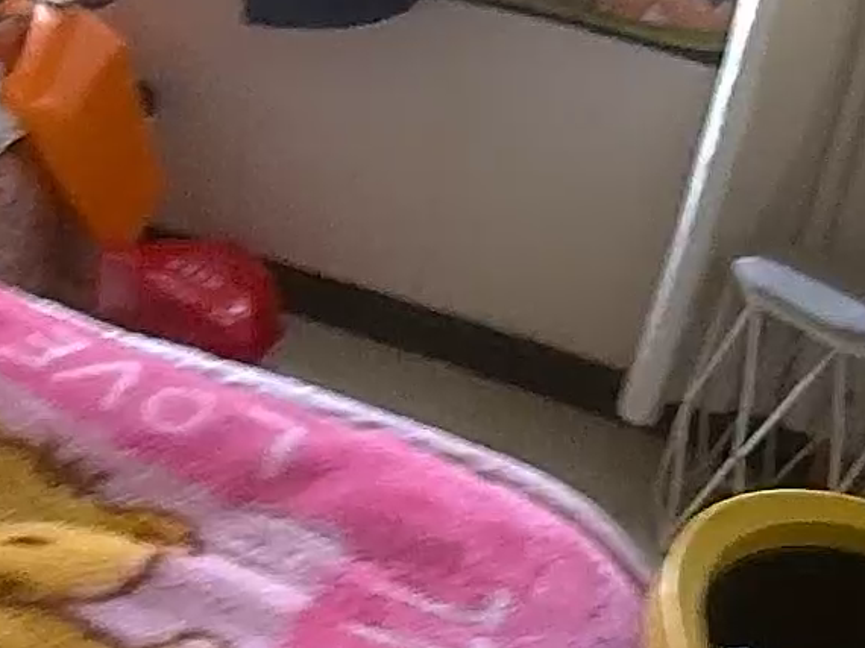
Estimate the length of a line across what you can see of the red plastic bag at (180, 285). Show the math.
Real span: about 32.2 cm
Edge pixels: (102, 262), (280, 316)
Apparent span = sqrt((280 - 102)^2 + (316 - 262)^2) = 186 px
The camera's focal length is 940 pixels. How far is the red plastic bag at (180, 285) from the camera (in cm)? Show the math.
Depth = focal length * real span / apparent span = 940 * 32.2 / 186 = 162.7 cm
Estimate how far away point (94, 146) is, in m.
1.492
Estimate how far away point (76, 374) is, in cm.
43.6
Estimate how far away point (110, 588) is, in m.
0.325
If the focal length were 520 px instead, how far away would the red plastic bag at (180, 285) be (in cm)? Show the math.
Depth = focal length * real span / apparent span = 520 * 32.2 / 186 = 90.0 cm
